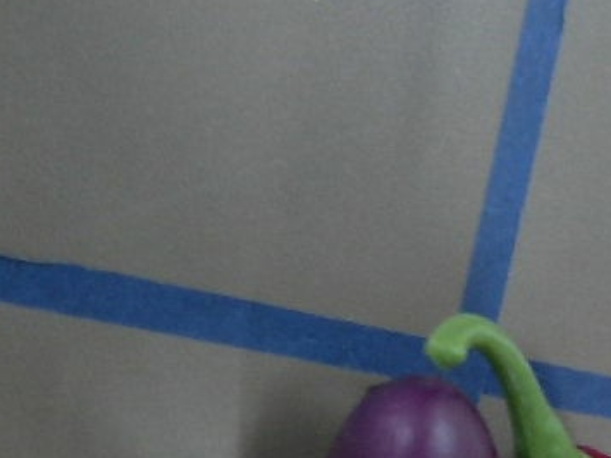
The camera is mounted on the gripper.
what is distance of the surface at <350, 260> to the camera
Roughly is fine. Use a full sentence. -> The distance between the lens and the surface at <350, 260> is 170 mm.
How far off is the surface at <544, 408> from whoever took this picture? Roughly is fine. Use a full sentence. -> The surface at <544, 408> appears at a camera distance of 164 mm.
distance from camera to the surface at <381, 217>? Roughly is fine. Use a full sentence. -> Measured from the camera, the surface at <381, 217> is 170 mm away.
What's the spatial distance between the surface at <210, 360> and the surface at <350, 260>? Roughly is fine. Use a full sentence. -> The estimated distance from the surface at <350, 260> to the surface at <210, 360> is 35 mm.
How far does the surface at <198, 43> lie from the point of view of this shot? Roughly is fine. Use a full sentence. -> The surface at <198, 43> lies at roughly 161 mm from the camera.
